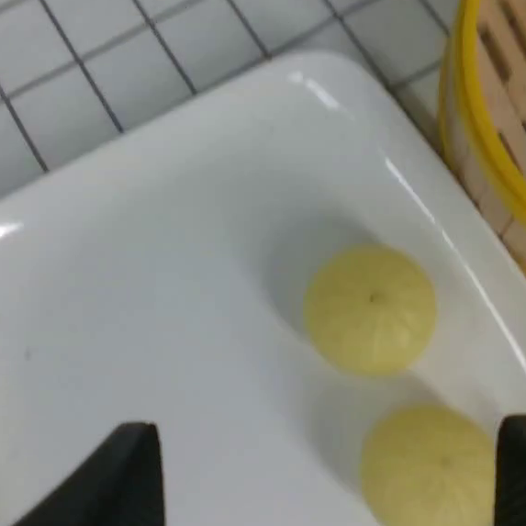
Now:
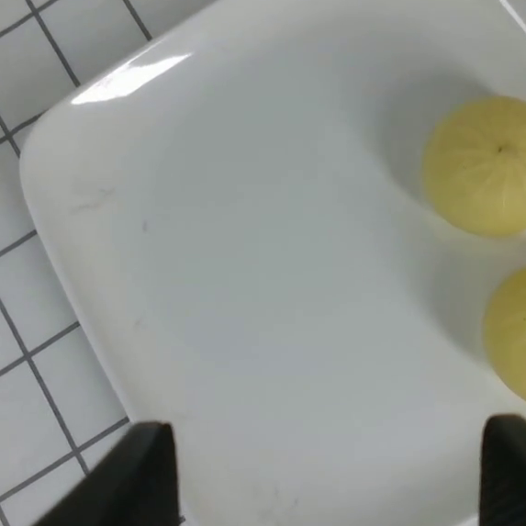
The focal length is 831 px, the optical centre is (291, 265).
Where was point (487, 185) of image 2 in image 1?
[362, 333]
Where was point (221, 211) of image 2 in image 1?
[107, 344]
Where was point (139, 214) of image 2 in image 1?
[23, 345]
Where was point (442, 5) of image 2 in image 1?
[329, 152]
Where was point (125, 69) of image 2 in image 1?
[14, 204]
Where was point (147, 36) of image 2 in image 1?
[43, 167]
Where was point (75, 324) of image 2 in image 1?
out of view
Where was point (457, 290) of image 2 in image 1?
[336, 431]
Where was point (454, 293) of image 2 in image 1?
[334, 433]
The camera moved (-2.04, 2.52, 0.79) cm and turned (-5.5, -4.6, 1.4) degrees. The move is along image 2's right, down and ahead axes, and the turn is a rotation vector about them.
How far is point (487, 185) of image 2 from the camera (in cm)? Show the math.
Match in image 1: (362, 333)
Lens distortion: small
With the camera's turn undone = (362, 333) rotated by (5.5, 4.6, -1.4) degrees = (430, 251)
Parallax in y = 251 - 185 = 66 px
Pixels from centre = 251 - 265 = -14 px
Depth = (focal length * move down - pixels from centre * move ahead) / parallax = (831 * 2.52 - (-14) * 0.79) / 66 = (2094.12 - (-11.06)) / 66 = 2105.18 / 66 = 31.9 cm
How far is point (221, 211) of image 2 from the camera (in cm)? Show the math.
Match in image 1: (107, 344)
Lens distortion: small
With the camera's turn undone = (107, 344) rotated by (5.5, 4.6, -1.4) degrees = (178, 267)
Parallax in y = 267 - 211 = 56 px
Pixels from centre = 267 - 265 = 2 px
Depth = (focal length * move down - pixels from centre * move ahead) / parallax = (831 * 2.52 - 2 * 0.79) / 56 = (2094.12 - 1.58) / 56 = 2092.54 / 56 = 37.4 cm
